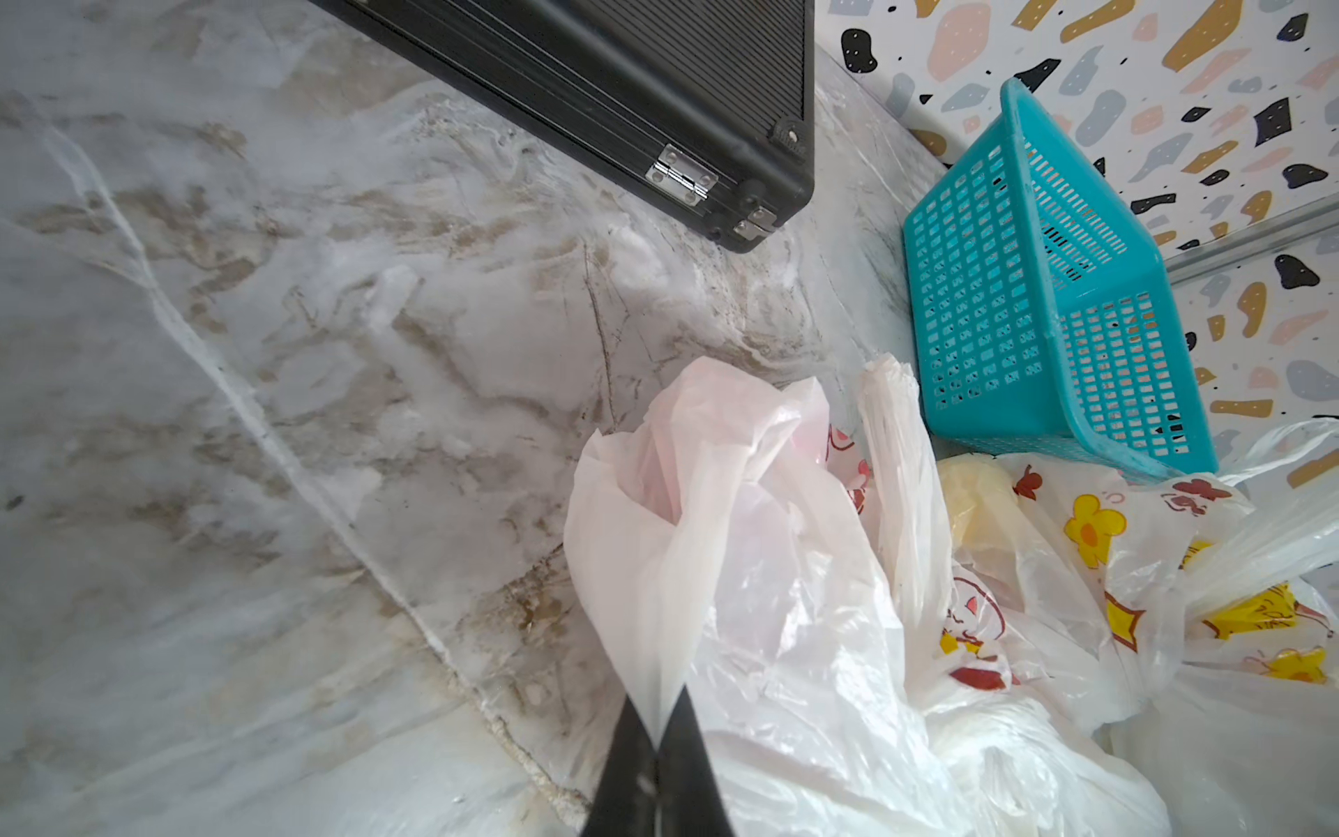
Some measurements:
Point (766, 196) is 5 centimeters above the floor.
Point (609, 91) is 4 centimeters above the floor.
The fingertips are 11 centimeters off the floor.
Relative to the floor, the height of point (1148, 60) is 14 centimeters.
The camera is 20 centimeters above the floor.
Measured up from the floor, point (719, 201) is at 3 centimeters.
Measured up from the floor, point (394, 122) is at 0 centimeters.
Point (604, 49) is 6 centimeters above the floor.
